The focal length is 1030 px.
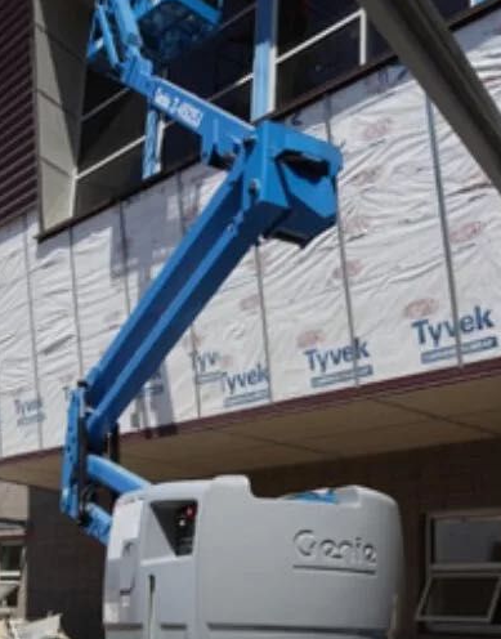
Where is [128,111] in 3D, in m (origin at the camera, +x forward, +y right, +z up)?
(16.72, -1.96, 3.34)

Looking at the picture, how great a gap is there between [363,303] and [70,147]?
25.3 feet

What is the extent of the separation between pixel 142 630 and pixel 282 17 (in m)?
9.39

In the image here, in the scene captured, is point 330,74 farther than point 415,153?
Yes

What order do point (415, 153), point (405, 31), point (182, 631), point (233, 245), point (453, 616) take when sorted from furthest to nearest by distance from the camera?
point (453, 616), point (415, 153), point (233, 245), point (182, 631), point (405, 31)

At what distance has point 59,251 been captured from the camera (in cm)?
1510

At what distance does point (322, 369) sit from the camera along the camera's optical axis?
1107cm

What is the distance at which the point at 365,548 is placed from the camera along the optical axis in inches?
264

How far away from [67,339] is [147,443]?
7.10 ft

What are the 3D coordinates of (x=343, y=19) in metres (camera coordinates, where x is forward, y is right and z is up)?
(12.96, 1.16, 3.74)

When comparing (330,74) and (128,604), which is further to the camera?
(330,74)

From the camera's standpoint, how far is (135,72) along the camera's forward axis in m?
13.5

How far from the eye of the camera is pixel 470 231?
9.69 metres

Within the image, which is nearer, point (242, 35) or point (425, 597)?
point (425, 597)

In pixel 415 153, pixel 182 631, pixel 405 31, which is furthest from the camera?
pixel 415 153

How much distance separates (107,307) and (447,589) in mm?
5782

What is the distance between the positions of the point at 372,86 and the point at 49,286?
6.43 meters

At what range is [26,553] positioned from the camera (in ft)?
65.5

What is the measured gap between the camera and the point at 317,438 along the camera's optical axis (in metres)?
12.7

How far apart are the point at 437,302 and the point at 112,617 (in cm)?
451

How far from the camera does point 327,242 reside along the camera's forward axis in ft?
36.5

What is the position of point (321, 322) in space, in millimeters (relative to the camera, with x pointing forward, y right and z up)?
(11161, 765, -35)

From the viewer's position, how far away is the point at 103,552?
18004 mm
